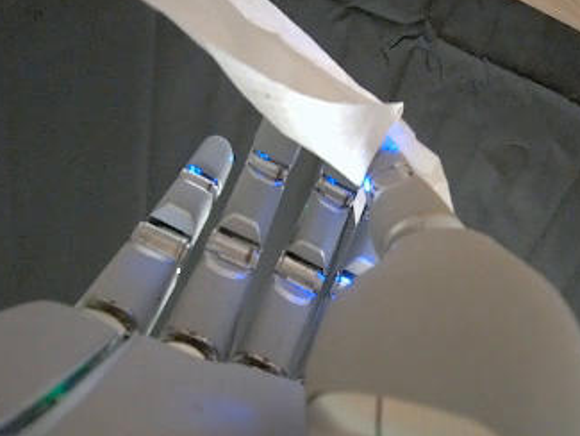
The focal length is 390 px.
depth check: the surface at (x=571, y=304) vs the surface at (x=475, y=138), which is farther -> the surface at (x=571, y=304)
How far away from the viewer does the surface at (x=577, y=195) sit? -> 0.738 meters
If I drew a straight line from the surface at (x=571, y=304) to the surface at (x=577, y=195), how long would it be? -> 0.252 meters
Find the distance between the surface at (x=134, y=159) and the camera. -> 0.728 meters
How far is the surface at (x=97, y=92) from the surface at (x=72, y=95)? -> 0.040 meters
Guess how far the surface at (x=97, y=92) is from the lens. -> 0.685 meters
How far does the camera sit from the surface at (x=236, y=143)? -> 0.714 meters
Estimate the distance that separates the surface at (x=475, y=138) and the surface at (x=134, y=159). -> 0.605 meters
